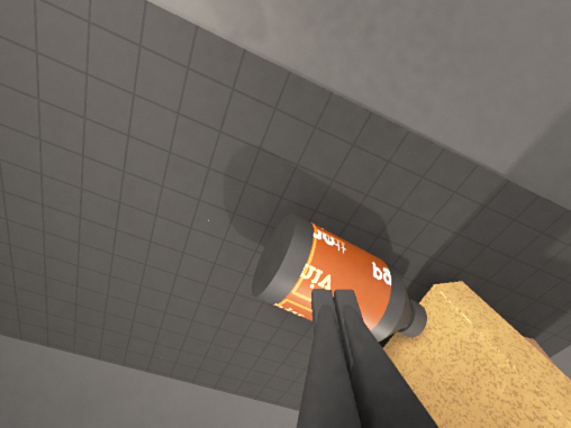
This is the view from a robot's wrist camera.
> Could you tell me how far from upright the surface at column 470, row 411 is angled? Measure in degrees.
23°
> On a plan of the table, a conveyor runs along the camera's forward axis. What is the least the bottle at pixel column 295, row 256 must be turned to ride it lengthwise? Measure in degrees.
64°
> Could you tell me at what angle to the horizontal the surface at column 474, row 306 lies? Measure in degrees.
90°
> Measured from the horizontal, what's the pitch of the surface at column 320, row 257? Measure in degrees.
56°
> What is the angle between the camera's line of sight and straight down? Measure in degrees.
31°
